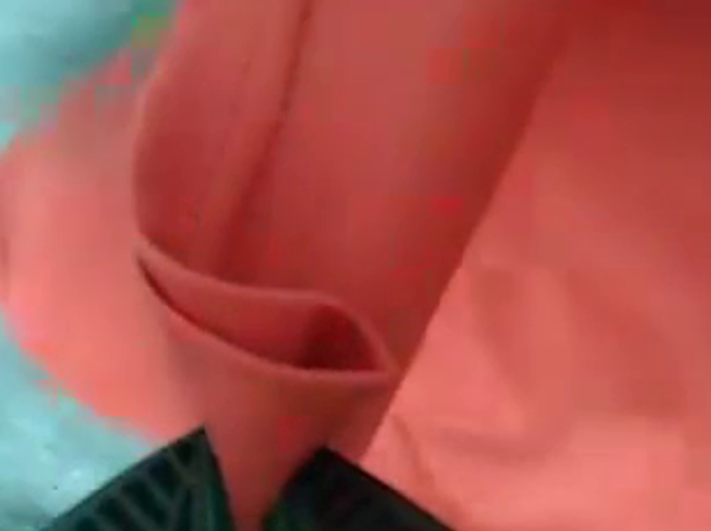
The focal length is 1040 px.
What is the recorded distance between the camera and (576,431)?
8.32 inches

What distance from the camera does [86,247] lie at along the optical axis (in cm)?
19.8

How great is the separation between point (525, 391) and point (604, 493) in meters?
0.026

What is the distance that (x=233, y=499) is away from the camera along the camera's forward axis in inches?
4.81

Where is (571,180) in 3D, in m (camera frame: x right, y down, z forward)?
(0.042, -0.016, 0.203)

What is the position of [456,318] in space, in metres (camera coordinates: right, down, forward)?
(0.020, 0.011, 0.211)

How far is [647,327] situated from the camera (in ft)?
0.672

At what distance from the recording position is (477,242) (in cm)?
21.0

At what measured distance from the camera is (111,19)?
0.230 meters

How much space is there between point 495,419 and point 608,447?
0.075ft

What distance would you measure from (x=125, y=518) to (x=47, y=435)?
0.151m

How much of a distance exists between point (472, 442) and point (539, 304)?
32 mm

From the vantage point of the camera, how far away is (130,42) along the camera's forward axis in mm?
229

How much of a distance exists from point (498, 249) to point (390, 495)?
101 mm

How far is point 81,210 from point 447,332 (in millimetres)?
77

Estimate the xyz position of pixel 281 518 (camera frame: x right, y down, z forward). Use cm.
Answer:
(-0.9, 2.9, 12.0)

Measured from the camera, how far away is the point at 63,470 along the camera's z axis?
251mm

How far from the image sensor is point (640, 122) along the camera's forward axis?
0.197m
